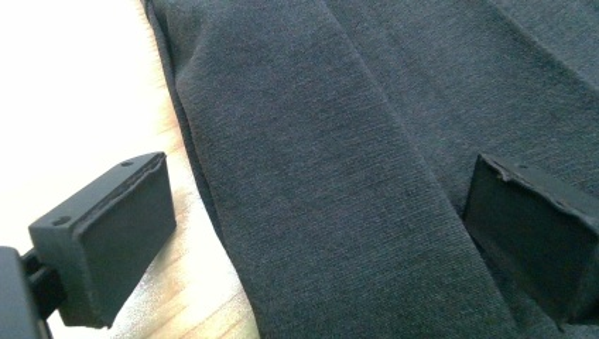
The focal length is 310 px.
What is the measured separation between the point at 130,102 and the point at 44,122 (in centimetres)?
2.9

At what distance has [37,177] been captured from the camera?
0.321ft

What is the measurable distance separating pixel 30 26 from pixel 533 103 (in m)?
0.198

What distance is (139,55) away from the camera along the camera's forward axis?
117mm

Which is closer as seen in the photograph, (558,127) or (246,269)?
(246,269)

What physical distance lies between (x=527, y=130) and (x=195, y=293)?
0.400ft

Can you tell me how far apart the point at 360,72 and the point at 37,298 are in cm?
9.7

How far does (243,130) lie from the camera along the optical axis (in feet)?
0.299

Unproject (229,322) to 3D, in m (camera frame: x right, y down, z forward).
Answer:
(-0.020, 0.043, 0.086)

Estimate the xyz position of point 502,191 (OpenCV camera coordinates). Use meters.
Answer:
(0.052, 0.006, 0.078)

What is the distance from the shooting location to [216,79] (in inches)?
3.78

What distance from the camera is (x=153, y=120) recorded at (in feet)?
0.363

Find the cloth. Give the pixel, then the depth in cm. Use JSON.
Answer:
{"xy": [339, 141], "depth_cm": 9.2}

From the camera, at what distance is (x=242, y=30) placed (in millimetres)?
101

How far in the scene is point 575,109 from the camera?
11.0 cm

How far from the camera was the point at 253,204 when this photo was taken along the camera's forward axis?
0.084 meters

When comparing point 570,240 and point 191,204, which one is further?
point 191,204
